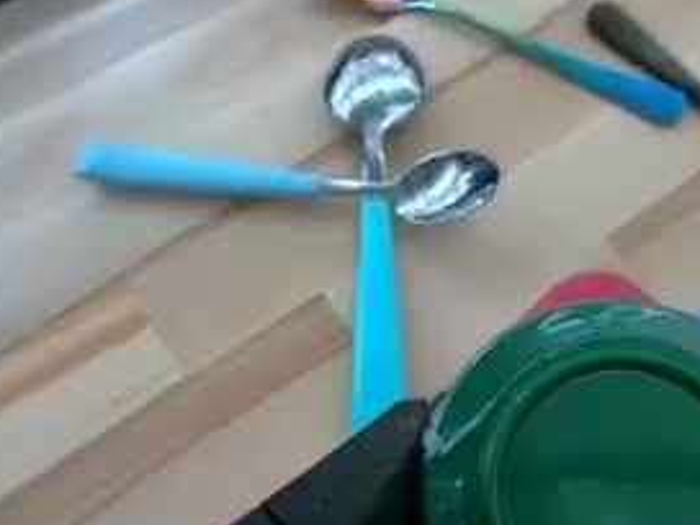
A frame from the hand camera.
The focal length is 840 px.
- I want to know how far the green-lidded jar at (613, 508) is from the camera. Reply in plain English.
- From the lens, the green-lidded jar at (613, 508) is about 8.3cm away.
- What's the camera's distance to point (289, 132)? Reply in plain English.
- Point (289, 132) is at a depth of 33.5cm.
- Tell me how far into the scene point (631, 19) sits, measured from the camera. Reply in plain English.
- The estimated depth of point (631, 19) from the camera is 34.2cm.
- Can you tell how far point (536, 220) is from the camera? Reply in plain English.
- The distance between the lens and point (536, 220) is 30.7cm.
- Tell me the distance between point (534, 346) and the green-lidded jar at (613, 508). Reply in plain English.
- The actual distance between point (534, 346) and the green-lidded jar at (613, 508) is close to 2.0cm.
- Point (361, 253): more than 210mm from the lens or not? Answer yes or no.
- Yes.
